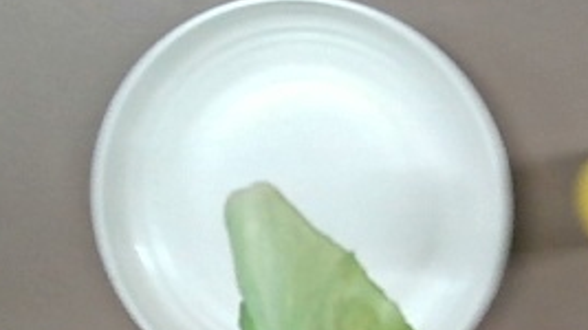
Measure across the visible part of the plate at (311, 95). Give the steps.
Actual size ≈ 20.1 cm
Opposite edges: (96, 227), (501, 144)
Apparent size = sqrt((501 - 96)^2 + (227 - 144)^2) = 413 px
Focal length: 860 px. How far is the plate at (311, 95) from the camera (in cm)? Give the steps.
Depth = focal length * actual size / apparent size = 860 * 20.1 / 413 = 41.9 cm
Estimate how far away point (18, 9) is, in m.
0.421
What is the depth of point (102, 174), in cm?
41.3
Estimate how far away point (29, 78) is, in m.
0.429
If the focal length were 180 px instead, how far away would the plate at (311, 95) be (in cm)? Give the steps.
Depth = focal length * actual size / apparent size = 180 * 20.1 / 413 = 8.8 cm
